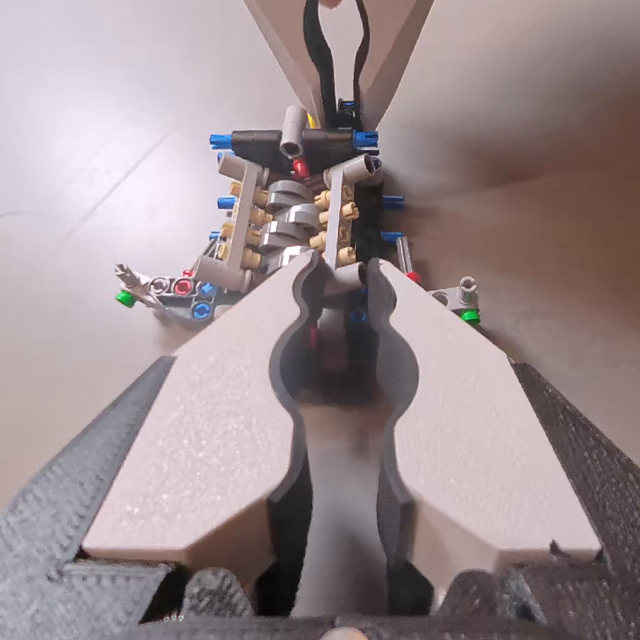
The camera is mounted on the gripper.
Pick the nearer of the spot at (598, 548) and the pale table at (5, 297).
A. the spot at (598, 548) B. the pale table at (5, 297)
-> A
Pick the nearer of the spot at (92, 407) and the spot at (56, 193).
A. the spot at (56, 193) B. the spot at (92, 407)
-> B
Pick the nearer of the spot at (91, 216) and the spot at (398, 242).
A. the spot at (91, 216) B. the spot at (398, 242)
-> B
What's the camera depth reading for the small lego technic assembly at (299, 212)?
A. 16.0 centimeters B. 6.8 centimeters C. 10.4 centimeters
-> A
How far is the small lego technic assembly at (299, 212) to the pale table at (5, 297)?
A. 12.7 centimeters B. 3.8 centimeters C. 7.0 centimeters
-> A
